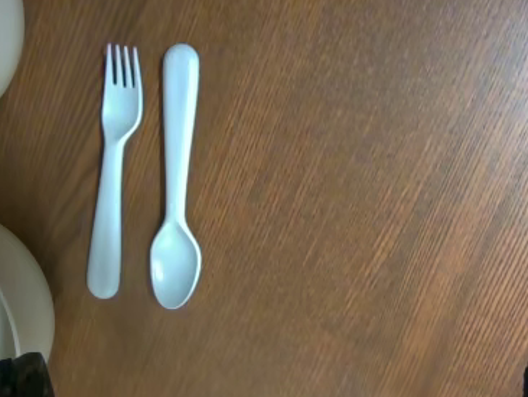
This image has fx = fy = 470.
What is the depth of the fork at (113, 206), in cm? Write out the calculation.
Real span ≈ 16.1 cm
Edges: (105, 298), (127, 48)
Span in the image = sqrt((127 - 105)^2 + (298 - 48)^2) = 251 px
Distance from the camera = focal length * real span / span in the image = 470 * 16.1 / 251 = 30.1 cm
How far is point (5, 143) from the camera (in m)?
0.31
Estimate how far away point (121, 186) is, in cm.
30.1
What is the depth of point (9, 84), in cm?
29.0
